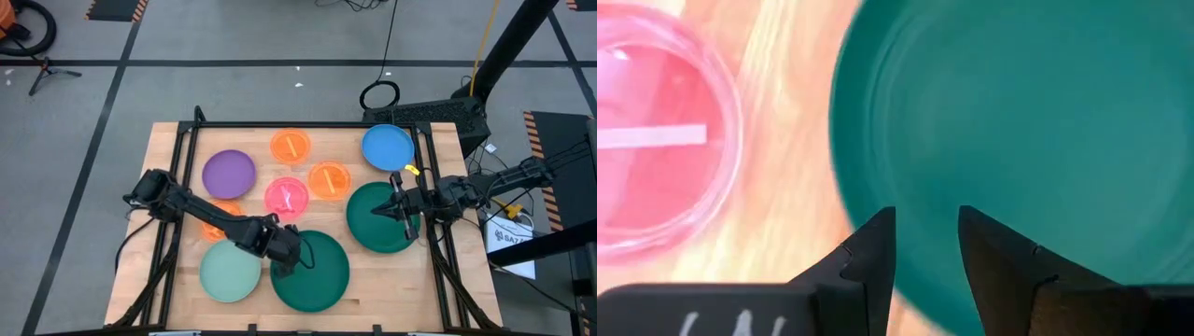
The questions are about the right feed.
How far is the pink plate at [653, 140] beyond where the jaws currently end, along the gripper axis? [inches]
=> about 3.4 inches
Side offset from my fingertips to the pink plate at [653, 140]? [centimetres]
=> 16.5 centimetres to the left
